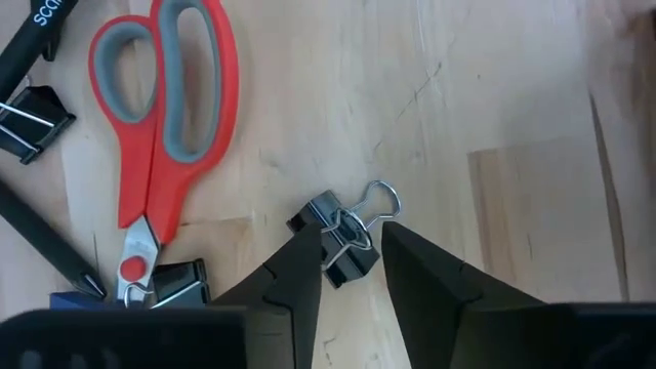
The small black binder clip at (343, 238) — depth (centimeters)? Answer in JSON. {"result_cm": 12.5}
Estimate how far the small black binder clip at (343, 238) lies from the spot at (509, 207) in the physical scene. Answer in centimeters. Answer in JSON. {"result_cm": 6.2}
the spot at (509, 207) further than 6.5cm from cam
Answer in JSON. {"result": true}
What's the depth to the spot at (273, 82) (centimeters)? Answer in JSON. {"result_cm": 13.6}
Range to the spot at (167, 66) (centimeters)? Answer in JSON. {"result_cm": 12.8}
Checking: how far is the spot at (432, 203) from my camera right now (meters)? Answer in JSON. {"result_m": 0.126}
